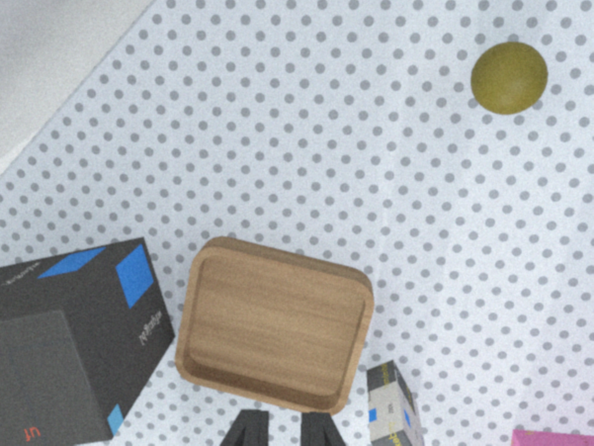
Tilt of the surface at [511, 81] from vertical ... 80°
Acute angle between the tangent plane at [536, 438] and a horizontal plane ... 90°
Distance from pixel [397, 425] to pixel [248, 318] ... 8.2 centimeters
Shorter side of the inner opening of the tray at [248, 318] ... 6.3 centimeters
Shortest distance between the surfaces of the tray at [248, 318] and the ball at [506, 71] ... 8.6 centimeters
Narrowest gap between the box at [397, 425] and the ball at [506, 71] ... 12.0 centimeters
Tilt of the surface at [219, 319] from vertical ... 90°
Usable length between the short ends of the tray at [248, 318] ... 7.5 centimeters
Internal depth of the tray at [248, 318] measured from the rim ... 1.1 centimeters
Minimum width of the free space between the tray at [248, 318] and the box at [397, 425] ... 0.7 centimeters
